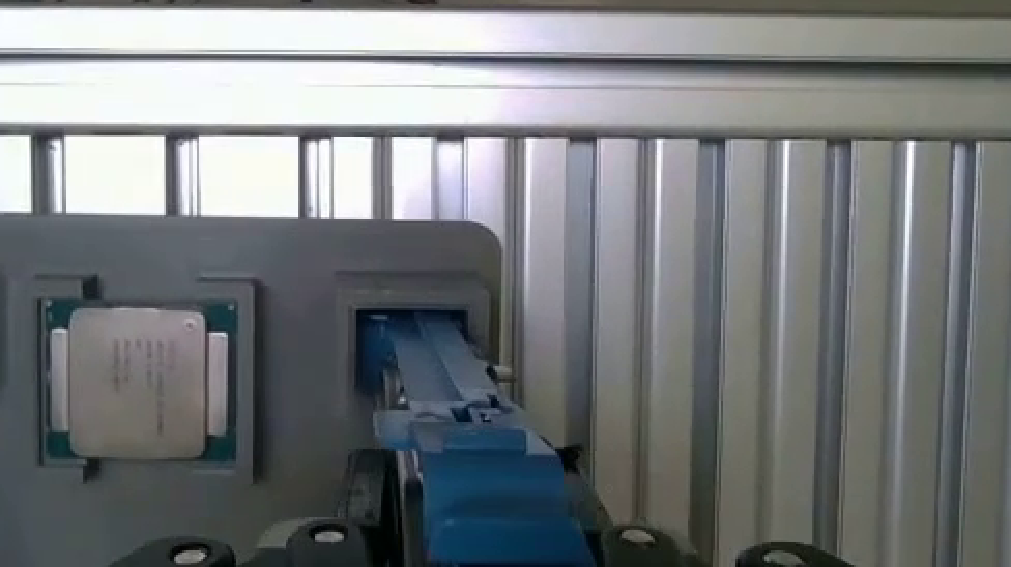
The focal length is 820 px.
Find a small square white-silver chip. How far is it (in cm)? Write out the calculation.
Position in the image: (137, 359)
Edge pixels: (137, 309), (137, 458)
Size in pixels = 458 - 309 = 149 px
True size ≈ 4.2 cm
Distance from the camera = focal length * true size / size in pixels = 820 * 4.2 / 149 = 23.1 cm
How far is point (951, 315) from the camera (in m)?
0.263
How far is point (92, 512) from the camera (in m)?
0.235
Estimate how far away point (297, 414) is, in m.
0.237
